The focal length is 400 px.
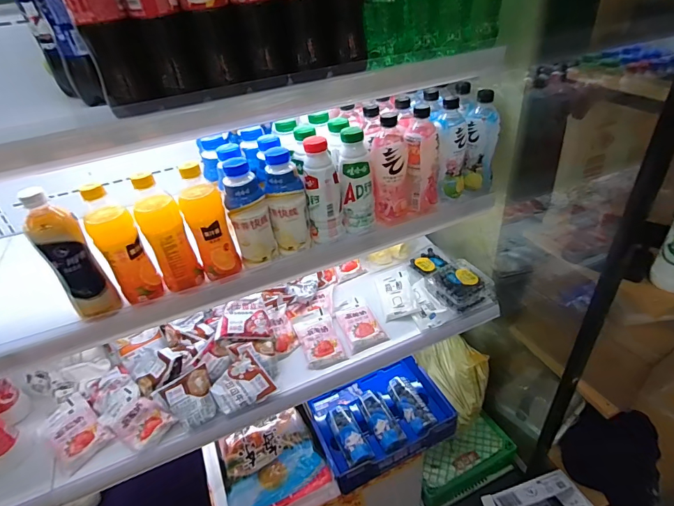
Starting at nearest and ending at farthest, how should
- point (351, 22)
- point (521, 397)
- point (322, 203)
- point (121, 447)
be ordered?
point (351, 22) < point (322, 203) < point (121, 447) < point (521, 397)

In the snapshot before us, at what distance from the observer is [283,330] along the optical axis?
90.9 centimetres

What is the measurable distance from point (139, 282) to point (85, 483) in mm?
407

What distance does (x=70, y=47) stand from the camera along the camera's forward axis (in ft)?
1.931

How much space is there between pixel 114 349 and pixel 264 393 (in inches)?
14.25

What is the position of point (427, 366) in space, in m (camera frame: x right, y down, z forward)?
(0.252, 0.317, 1.100)

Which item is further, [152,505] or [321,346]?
[152,505]

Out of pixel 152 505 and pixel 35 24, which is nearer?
pixel 35 24

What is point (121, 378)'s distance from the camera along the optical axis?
834 millimetres

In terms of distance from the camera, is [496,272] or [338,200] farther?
[496,272]

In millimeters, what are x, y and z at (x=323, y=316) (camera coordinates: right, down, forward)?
(-31, 148, 941)

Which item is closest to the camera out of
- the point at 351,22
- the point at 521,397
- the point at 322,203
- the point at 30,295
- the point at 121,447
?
the point at 351,22

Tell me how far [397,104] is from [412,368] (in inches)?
23.17

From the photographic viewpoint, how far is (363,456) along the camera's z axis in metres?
0.795

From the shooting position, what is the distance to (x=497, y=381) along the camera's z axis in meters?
1.129

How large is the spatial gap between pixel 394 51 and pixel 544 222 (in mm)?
795

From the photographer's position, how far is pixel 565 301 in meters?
1.036

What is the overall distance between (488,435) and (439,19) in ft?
3.310

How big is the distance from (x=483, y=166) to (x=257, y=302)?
1.808 feet

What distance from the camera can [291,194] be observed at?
2.199ft

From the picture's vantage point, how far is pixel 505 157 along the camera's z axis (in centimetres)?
85.5

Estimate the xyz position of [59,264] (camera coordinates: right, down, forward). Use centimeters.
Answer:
(-39.0, 1.6, 57.8)

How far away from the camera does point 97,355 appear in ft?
2.921
